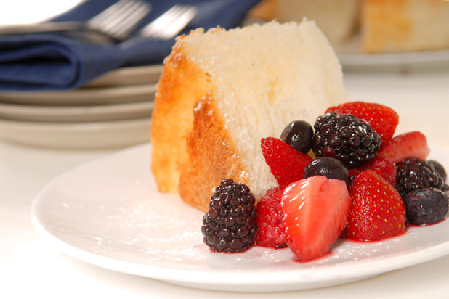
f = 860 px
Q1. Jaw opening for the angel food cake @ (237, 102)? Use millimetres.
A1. 78mm.

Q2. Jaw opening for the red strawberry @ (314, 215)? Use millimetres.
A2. 25mm.

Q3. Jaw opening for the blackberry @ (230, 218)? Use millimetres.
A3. 20mm.

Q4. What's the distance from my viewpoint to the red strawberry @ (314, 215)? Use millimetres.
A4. 310mm.

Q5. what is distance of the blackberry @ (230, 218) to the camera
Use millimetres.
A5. 325mm.

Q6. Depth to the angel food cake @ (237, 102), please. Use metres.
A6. 0.364m.

